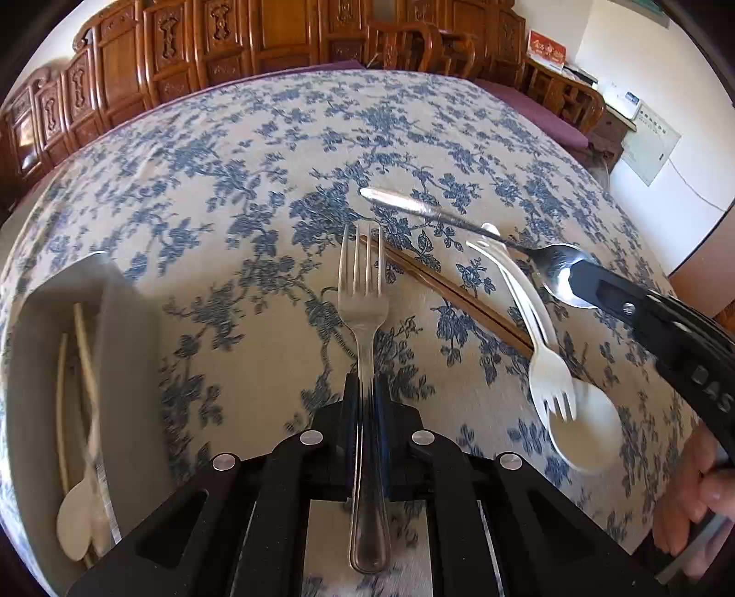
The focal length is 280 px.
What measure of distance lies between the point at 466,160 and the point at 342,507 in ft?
1.007

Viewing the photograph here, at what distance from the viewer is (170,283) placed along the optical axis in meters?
0.156

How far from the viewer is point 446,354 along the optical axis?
14.8 cm

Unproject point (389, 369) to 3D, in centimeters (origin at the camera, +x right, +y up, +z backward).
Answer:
(1.2, -2.9, -14.2)

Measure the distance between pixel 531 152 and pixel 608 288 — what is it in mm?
311

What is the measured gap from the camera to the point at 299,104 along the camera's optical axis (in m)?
0.299

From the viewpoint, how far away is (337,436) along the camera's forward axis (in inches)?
3.24

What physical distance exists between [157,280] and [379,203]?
0.564 feet

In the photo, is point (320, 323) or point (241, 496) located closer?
point (241, 496)

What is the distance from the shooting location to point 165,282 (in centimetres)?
15.6

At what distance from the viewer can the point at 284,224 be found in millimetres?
185

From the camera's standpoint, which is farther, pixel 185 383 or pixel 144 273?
pixel 144 273

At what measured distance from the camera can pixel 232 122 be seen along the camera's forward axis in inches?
10.73

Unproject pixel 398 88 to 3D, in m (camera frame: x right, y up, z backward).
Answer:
(0.052, 0.376, -0.362)

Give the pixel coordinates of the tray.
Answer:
(59, 312)

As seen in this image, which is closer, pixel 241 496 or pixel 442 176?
pixel 241 496

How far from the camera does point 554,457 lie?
4.77 inches

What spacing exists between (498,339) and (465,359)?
27mm
